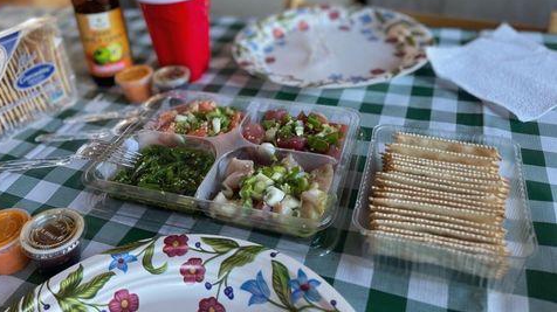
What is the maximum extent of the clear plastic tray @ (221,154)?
Lengthwise, the clear plastic tray @ (221,154) comes in at around 9.5 inches.
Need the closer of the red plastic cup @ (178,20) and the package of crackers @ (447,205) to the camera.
Looking at the red plastic cup @ (178,20) and the package of crackers @ (447,205), what sits nearer the lens is the package of crackers.
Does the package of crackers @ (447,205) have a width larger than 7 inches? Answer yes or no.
no
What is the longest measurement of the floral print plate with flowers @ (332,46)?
The physical length of the floral print plate with flowers @ (332,46) comes to roughly 9.7 inches.
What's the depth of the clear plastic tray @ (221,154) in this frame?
The depth of the clear plastic tray @ (221,154) is 23.0 inches.
